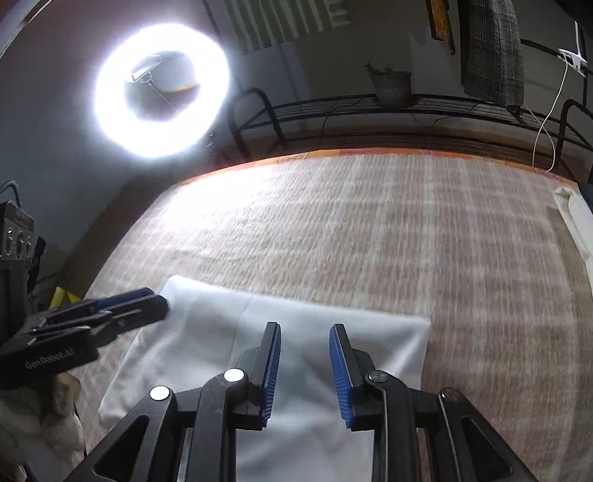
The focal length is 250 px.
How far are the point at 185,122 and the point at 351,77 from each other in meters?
0.955

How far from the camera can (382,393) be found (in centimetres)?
6.5

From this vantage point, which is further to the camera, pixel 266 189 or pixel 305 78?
pixel 305 78

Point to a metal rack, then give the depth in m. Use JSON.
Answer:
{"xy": [378, 107], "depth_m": 0.716}

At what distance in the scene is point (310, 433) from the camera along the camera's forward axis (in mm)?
110

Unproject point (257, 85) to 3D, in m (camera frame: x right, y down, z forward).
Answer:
(-0.221, -0.888, 1.186)

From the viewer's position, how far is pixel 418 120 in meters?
0.939

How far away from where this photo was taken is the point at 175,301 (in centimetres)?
21.2

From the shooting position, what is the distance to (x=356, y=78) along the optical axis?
0.990 meters

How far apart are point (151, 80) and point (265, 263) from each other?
1.320 ft

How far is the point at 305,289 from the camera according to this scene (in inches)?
7.59

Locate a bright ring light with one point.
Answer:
[161,88]

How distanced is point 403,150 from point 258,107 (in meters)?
0.992

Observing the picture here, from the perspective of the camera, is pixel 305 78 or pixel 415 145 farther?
pixel 305 78

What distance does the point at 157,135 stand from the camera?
0.398 meters

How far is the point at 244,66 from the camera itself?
3.625 feet

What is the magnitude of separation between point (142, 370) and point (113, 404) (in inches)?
2.32

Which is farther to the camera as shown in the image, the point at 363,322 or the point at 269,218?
the point at 269,218

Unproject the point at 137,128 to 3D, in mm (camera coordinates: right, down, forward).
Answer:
(-308, -227, 370)
